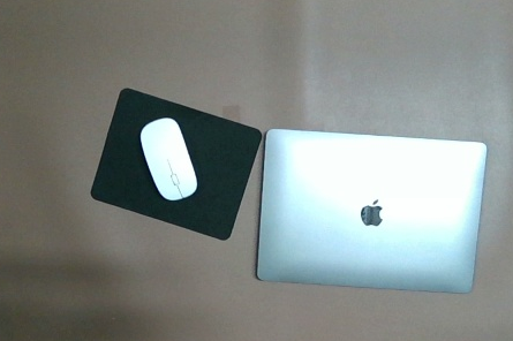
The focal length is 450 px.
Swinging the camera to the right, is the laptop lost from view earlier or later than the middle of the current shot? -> later
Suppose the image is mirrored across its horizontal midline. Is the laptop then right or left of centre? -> right
